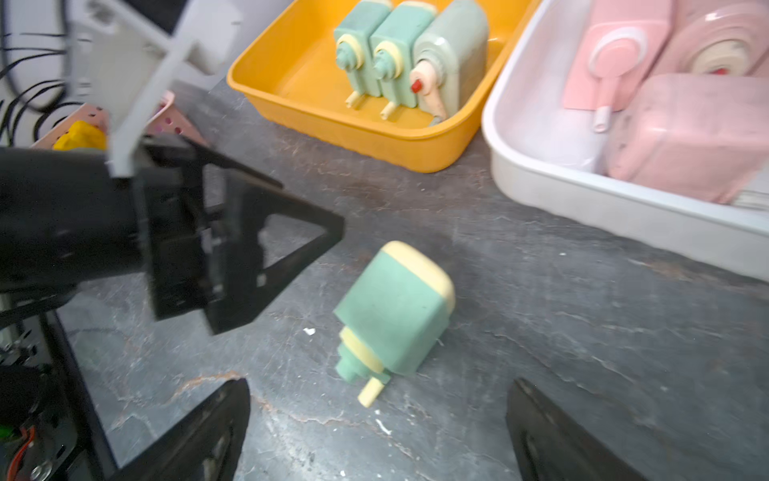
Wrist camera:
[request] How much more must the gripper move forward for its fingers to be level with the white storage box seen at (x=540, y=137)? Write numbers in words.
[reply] twenty-three centimetres
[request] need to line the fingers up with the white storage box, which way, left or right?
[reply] right
